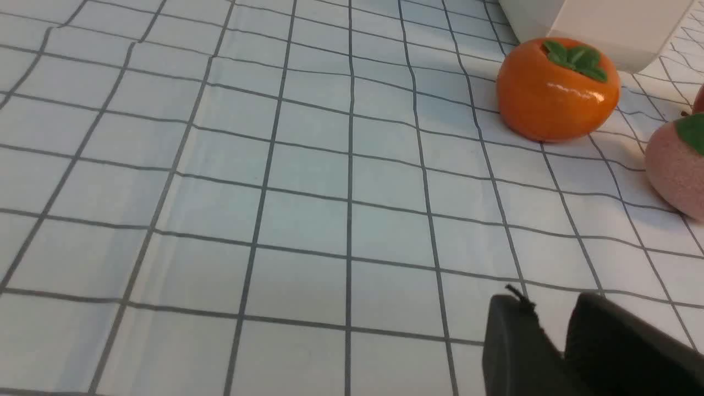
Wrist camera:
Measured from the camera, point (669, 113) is 0.47 m away.
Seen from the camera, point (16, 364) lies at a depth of 0.18 m.
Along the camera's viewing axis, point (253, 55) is 0.35 m out.
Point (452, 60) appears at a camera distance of 0.43 m.
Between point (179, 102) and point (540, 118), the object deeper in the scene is point (540, 118).
